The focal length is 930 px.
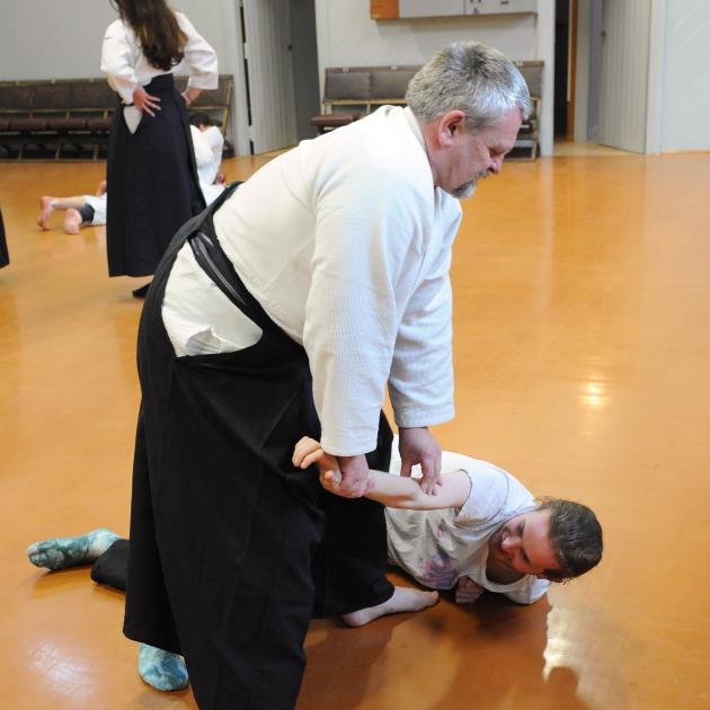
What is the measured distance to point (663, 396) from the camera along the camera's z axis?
3098 millimetres

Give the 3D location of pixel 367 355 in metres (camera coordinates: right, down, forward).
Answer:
(0.02, 0.00, 1.39)

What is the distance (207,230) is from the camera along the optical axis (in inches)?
63.6

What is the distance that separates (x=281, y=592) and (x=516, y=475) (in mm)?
1140

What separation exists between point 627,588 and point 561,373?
1.33 m

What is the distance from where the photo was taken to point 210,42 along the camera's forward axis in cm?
1021

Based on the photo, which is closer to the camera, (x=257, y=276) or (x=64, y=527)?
(x=257, y=276)

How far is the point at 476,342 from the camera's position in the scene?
3.71m

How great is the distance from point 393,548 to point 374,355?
0.91 metres

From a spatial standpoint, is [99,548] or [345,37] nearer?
[99,548]

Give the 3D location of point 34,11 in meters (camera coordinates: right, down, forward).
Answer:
(-3.71, -3.97, 10.79)

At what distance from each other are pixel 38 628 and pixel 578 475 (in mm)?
1448

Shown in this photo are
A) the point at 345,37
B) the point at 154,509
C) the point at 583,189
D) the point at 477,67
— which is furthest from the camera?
the point at 345,37

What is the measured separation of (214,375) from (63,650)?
790mm

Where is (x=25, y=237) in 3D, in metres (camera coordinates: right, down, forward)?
(-2.18, -0.78, 6.18)

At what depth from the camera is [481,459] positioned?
2713 millimetres

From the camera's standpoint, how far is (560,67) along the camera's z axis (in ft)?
39.9

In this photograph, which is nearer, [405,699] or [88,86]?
[405,699]

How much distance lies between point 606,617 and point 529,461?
2.39 ft

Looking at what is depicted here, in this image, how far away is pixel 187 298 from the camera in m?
1.59

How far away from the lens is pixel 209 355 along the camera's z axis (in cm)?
157

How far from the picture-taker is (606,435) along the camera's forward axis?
283cm

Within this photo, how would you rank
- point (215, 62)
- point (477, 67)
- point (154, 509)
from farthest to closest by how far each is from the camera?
point (215, 62) > point (154, 509) > point (477, 67)
